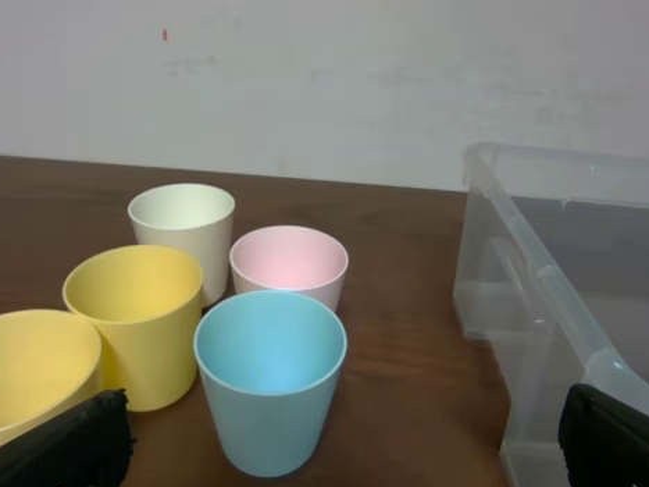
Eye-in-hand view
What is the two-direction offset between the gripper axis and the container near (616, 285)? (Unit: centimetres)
Right 25.8 centimetres; down 13.9 centimetres.
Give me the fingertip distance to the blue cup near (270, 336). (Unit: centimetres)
18.8 centimetres.
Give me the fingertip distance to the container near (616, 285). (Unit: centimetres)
41.2 centimetres.
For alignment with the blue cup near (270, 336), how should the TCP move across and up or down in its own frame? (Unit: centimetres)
Left 4.1 centimetres; down 9.6 centimetres.
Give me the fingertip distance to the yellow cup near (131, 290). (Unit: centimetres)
26.0 centimetres.
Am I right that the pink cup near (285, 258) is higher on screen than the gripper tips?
Yes.
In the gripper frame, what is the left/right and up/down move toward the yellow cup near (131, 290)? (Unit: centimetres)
Left 14.3 centimetres; down 8.9 centimetres.
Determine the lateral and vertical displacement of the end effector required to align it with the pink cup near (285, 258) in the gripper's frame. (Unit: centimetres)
Left 4.2 centimetres; down 9.4 centimetres.
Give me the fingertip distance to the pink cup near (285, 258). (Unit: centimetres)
27.7 centimetres.
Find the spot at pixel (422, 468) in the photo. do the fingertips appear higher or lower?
Higher.
